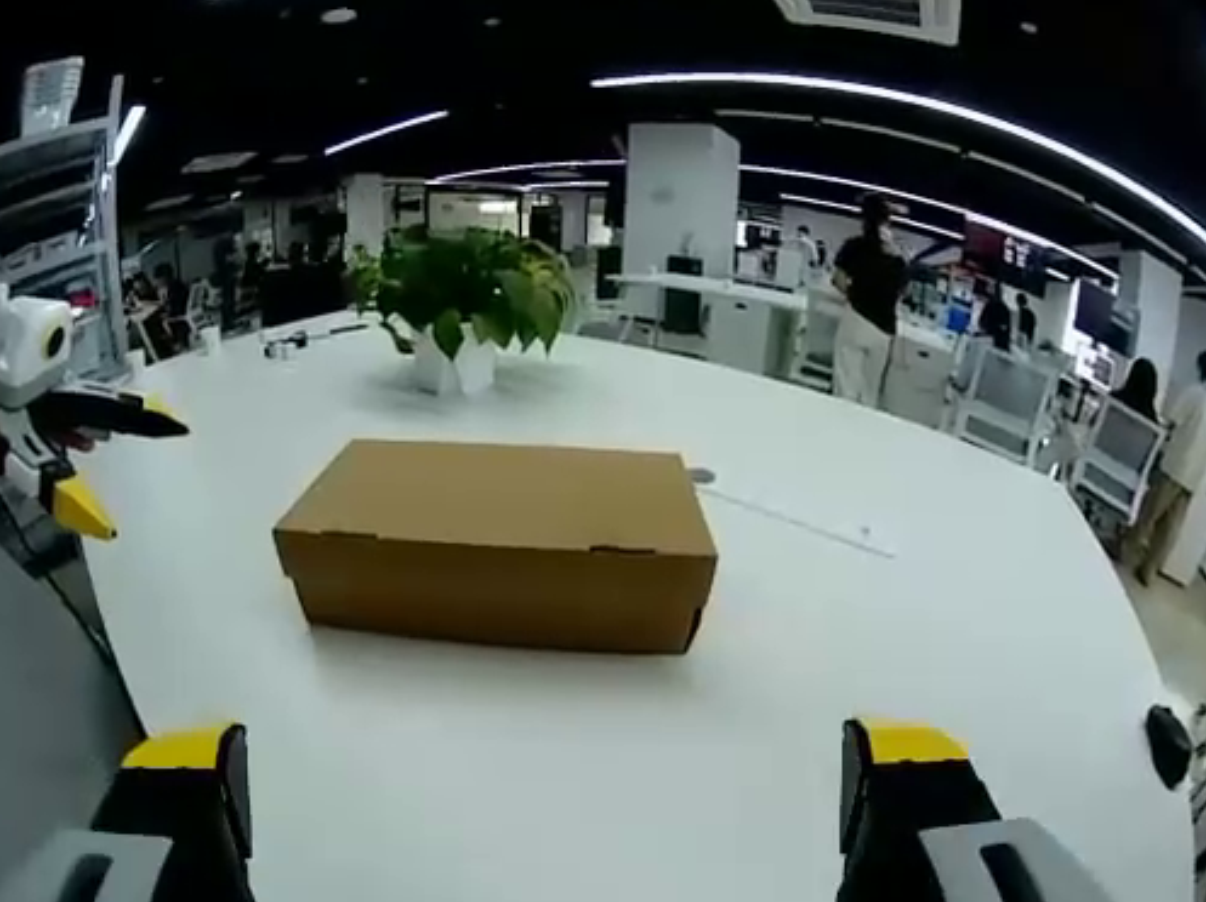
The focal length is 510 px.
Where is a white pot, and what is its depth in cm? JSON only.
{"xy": [435, 374], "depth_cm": 83.1}
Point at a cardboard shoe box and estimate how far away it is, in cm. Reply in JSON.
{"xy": [479, 544], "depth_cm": 31.1}
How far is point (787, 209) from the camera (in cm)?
517.4
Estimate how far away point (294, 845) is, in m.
0.210
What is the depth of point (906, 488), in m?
0.590
